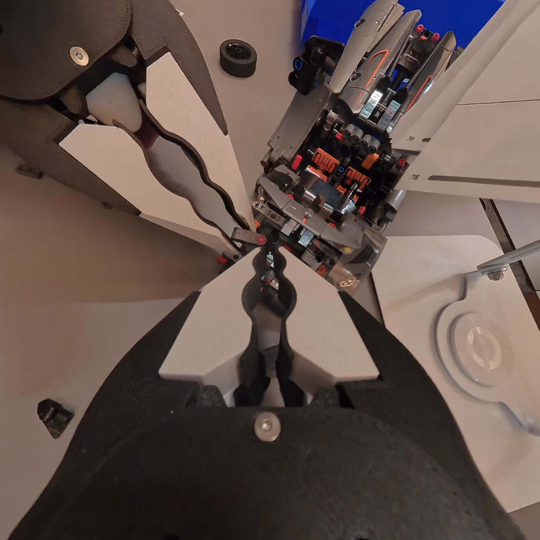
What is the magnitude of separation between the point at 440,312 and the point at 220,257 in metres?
0.209

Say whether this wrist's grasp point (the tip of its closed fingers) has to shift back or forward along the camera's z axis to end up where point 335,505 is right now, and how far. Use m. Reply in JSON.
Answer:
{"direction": "back", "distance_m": 0.113}

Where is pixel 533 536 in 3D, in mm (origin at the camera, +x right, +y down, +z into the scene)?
(197, 199, 169)

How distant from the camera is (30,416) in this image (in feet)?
0.456

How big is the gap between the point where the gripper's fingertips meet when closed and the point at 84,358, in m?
0.147

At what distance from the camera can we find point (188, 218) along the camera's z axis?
0.431 ft

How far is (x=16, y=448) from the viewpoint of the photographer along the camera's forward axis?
0.133m

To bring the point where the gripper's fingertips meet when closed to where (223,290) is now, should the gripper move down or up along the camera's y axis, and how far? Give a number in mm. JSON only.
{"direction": "down", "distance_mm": 23}

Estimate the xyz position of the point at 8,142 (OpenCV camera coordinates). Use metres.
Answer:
(-0.107, -0.052, 0.093)

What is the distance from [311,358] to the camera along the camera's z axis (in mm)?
68

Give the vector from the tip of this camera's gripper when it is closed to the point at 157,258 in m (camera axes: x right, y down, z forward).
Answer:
(-0.092, 0.006, 0.032)

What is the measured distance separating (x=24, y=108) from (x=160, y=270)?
11.2 cm

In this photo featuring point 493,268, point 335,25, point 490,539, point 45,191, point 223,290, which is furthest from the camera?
point 335,25

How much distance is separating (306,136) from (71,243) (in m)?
0.204

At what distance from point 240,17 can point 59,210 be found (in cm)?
34.1

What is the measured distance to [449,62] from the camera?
0.194 metres

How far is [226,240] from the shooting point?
0.489ft

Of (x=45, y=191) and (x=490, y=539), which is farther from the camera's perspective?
(x=45, y=191)

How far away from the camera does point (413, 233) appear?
0.241 m

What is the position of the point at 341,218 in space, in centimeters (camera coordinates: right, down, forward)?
(4.8, -3.5, 15.2)

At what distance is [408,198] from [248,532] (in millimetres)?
298

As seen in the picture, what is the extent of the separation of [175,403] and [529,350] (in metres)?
0.316

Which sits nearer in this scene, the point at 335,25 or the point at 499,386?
the point at 499,386

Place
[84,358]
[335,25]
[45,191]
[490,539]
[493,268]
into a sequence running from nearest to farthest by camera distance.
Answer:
1. [490,539]
2. [84,358]
3. [45,191]
4. [493,268]
5. [335,25]

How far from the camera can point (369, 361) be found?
2.67 inches

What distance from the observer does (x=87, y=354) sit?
0.508 ft

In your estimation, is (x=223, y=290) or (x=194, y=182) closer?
(x=223, y=290)
